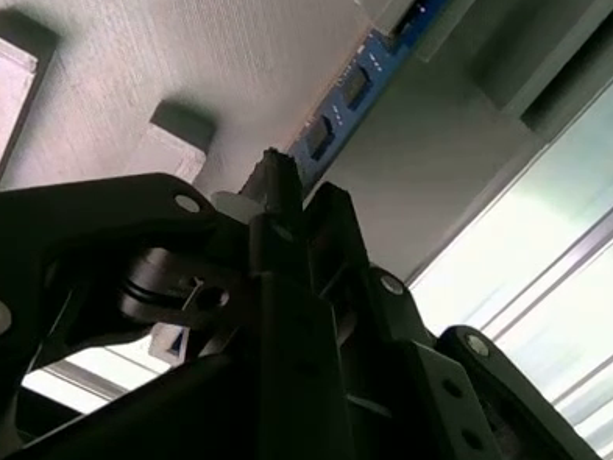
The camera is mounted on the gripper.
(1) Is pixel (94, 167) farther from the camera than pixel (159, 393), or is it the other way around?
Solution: The more distant is pixel (94, 167).
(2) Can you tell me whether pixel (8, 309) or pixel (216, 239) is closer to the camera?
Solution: Looks like pixel (8, 309).
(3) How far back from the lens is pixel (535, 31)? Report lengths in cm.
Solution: The camera is 14.8 centimetres from pixel (535, 31).
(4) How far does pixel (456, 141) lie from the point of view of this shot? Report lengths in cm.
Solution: I'd estimate 17.3 centimetres.
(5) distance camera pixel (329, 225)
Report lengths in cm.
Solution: About 13.7 centimetres.
